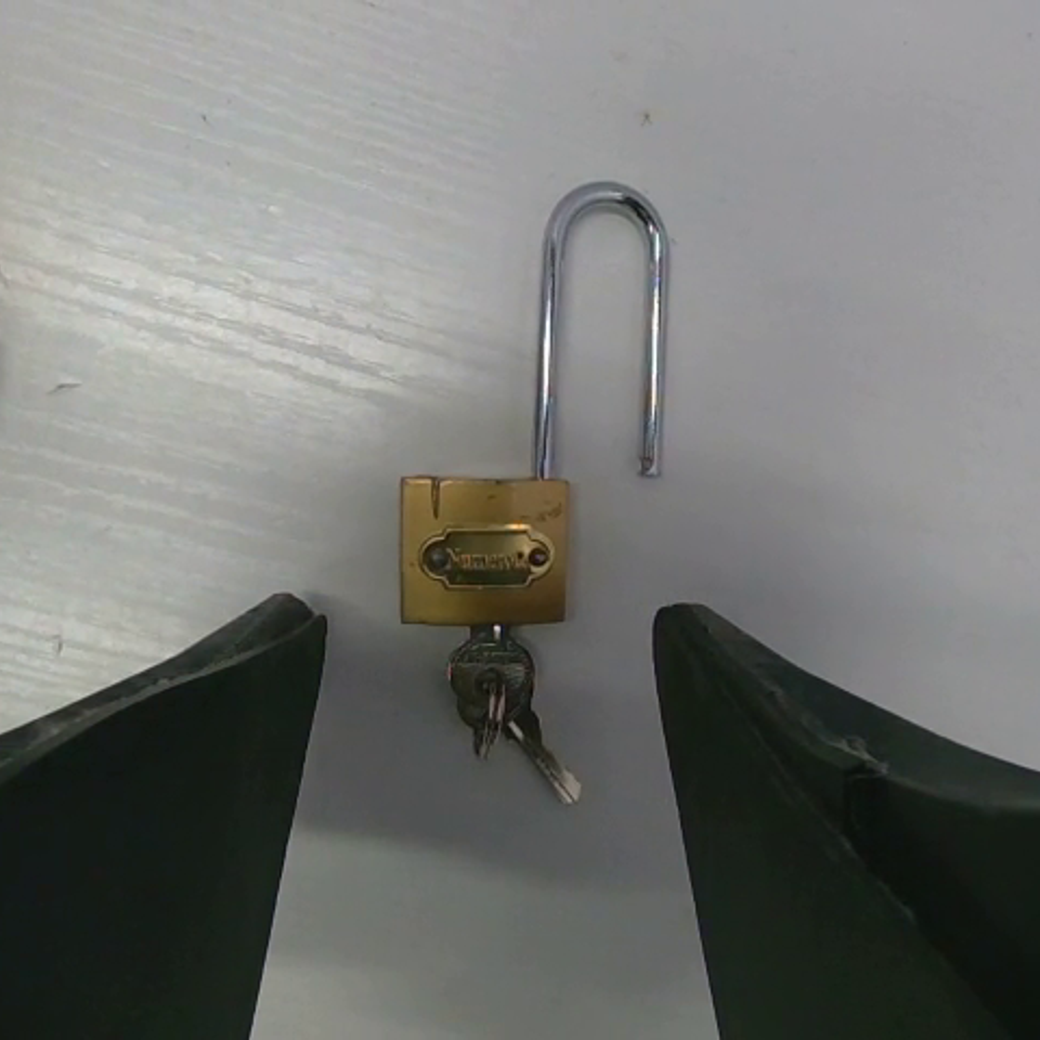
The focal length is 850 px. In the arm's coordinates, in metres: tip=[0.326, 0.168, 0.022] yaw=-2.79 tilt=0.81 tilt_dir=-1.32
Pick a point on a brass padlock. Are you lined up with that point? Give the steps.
Brass padlock: pixel (484, 542)
Where the gripper would land if it went straight down: (483, 615)
Gap right in the image ≈ -0.001 m
Gap up in the image ≈ 0.013 m
Image right, in the arm's axes = (cos(yaw), sin(yaw)) = (cos(-2.79), sin(-2.79)) = (-0.939, -0.344)
Image up, in the arm's axes = (-sin(yaw), cos(yaw)) = (0.344, -0.939)
Move = gap right × image right + gap up × image up = -0.001 × (-0.939, -0.344) + 0.013 × (0.344, -0.939) = (0.005, -0.012) m
Target = tip + move = (0.326, 0.168) + (0.005, -0.012) = (0.331, 0.156) m
Length of the move = √(0.005² + (-0.012)²) = 0.013 m
Lined up (within 0.02 m)? 0.013 < 0.02, so yes
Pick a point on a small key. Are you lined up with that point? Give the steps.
Small key: pixel (527, 731)
Where the gripper would land if it went straight down: (483, 615)
Gap right in the image ≈ 0.008 m
Gap up in the image ≈ -0.023 m
Image right, in the arm's axes = (cos(yaw), sin(yaw)) = (cos(-2.79), sin(-2.79)) = (-0.939, -0.344)
Image up, in the arm's axes = (-sin(yaw), cos(yaw)) = (0.344, -0.939)
Move = gap right × image right + gap up × image up = 0.008 × (-0.939, -0.344) + (-0.023) × (0.344, -0.939) = (-0.015, 0.019) m
Target = tip + move = (0.326, 0.168) + (-0.015, 0.019) = (0.311, 0.187) m
Length of the move = √((-0.015)² + 0.019²) = 0.024 m
Lined up (within 0.02 m)? 0.024 ≥ 0.02, so no
